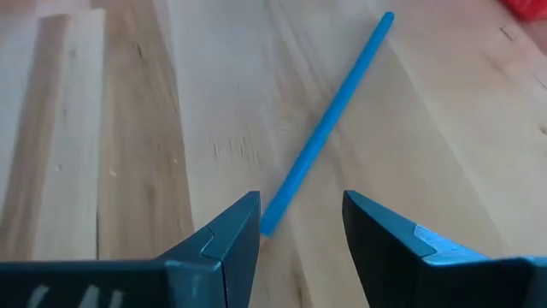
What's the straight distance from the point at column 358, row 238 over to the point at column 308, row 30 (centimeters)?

It comes to 14.2 centimeters.

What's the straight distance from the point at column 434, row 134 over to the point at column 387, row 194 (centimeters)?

It comes to 4.5 centimeters.

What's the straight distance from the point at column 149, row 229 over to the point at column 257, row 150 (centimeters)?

It comes to 6.3 centimeters.

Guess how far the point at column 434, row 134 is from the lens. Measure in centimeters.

It's 14.6 centimeters away.

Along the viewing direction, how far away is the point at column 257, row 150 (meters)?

Around 0.143 meters.

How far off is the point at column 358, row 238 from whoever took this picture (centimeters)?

Estimated at 8.9 centimeters.

